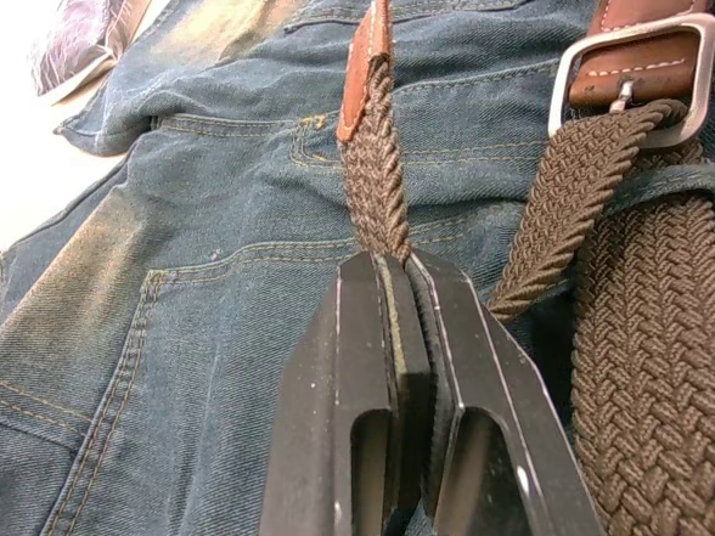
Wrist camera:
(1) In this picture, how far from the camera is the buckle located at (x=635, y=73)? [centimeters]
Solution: 14.8
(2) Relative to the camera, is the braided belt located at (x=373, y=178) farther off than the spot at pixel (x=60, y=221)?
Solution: No
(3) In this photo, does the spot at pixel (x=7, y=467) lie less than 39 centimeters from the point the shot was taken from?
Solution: Yes
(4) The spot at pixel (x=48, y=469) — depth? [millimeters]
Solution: 197
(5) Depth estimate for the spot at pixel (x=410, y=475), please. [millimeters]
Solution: 67
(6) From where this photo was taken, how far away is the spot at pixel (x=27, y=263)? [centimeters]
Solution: 34.4
